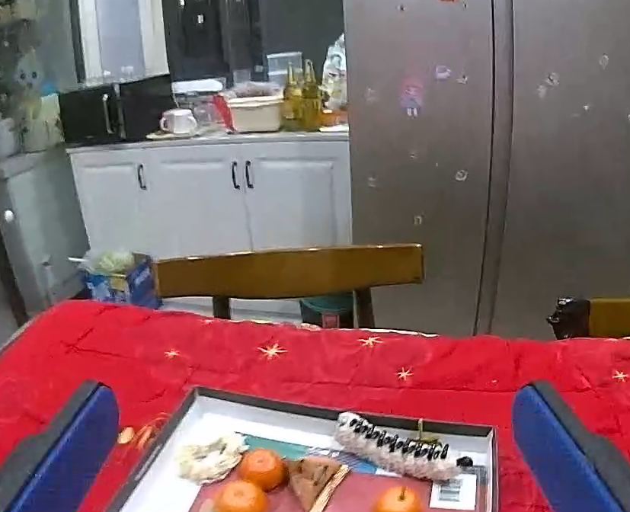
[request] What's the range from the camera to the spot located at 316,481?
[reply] About 1.2 ft.
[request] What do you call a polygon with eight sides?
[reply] An octagon
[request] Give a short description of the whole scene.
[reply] A table with a red cover decorated with gold stars stands in a kitchen, with a shallow tray of fruit and small items on it. Behind it are a wooden chair, white cabinets with a cluttered counter, and a large grey fridge. Two blue gripper fingers show at the sides.
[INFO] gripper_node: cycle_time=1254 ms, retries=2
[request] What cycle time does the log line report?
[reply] The log line reports a cycle time of 1254 ms.
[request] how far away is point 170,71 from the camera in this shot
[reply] 7.0 ft.
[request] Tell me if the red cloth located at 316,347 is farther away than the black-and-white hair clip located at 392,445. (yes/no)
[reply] yes
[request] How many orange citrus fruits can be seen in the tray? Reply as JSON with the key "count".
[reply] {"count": 3}
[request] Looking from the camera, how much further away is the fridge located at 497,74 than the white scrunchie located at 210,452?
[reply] Estimated 2.1 ft.
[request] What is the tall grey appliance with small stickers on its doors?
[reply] A fridge
